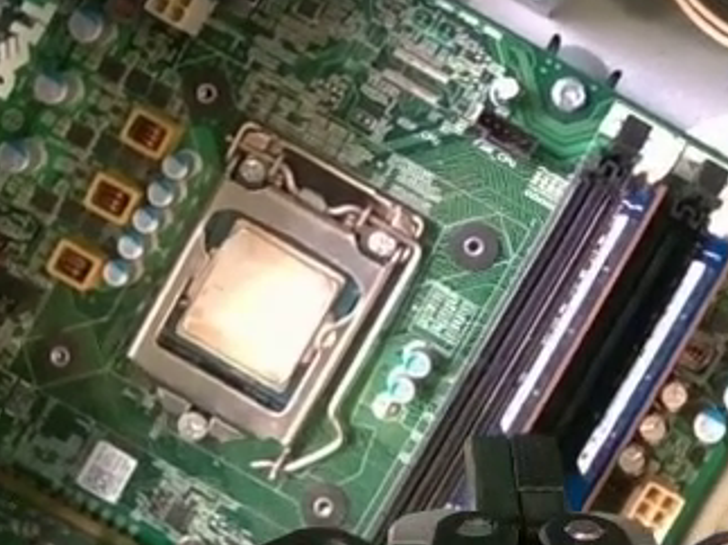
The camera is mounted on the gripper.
The breadth of the processor socket seen at <298, 260> is about 5cm.
Along the camera's viewing axis, the green motherboard seen at <170, 278> is 22cm out.
